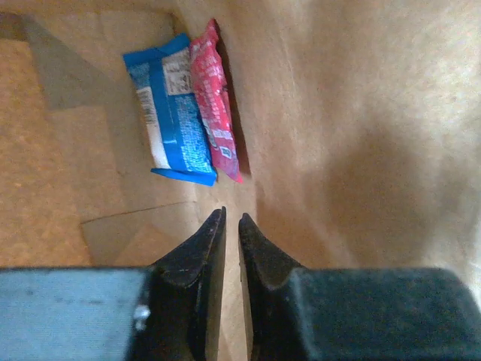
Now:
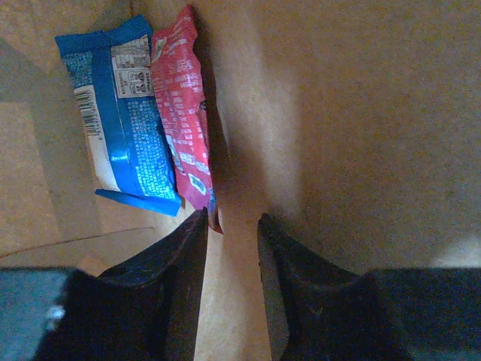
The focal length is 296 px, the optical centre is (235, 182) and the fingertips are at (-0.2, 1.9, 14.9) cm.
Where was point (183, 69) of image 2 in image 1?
[210, 63]
